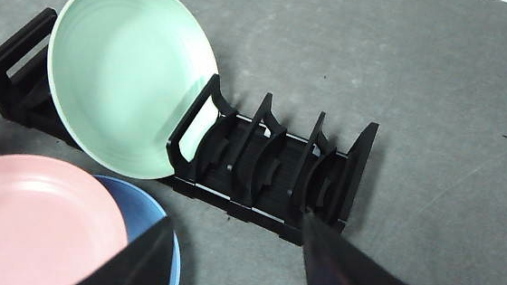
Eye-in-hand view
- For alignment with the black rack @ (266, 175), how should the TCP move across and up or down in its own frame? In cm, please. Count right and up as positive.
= (3.2, -12.8)
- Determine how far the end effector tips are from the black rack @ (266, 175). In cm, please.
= 31.0
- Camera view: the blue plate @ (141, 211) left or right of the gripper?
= left
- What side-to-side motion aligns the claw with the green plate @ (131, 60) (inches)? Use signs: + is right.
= -4.3
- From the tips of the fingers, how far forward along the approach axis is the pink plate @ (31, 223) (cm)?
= 18.3
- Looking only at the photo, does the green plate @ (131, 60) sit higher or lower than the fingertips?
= higher
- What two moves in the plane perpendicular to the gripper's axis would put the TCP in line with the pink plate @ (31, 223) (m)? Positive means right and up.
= (-0.169, -0.120)
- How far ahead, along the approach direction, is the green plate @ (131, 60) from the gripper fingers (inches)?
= 12.5
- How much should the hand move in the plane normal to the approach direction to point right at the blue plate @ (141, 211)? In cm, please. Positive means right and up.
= (-9.3, -14.7)
